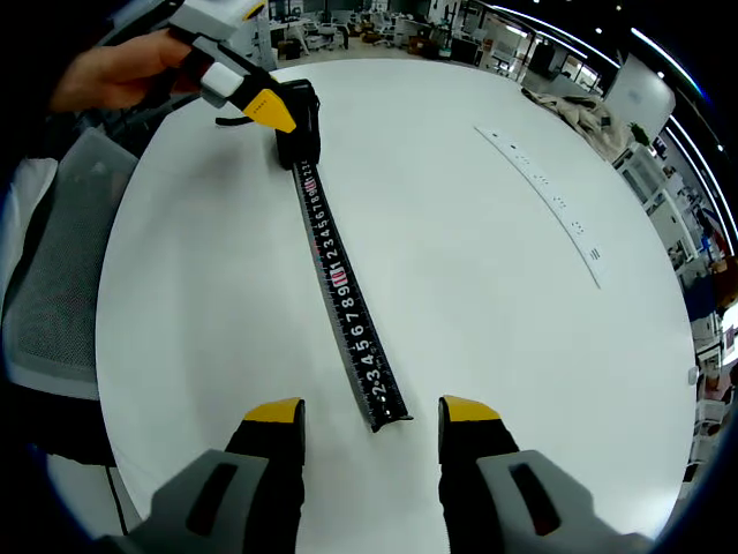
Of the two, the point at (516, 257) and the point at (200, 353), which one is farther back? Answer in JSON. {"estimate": "point at (516, 257)"}
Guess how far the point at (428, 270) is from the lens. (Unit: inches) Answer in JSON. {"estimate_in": 7.4}
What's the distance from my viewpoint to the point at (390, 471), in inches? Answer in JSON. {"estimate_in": 5.0}
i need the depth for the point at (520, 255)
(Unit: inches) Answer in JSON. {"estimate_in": 8.0}
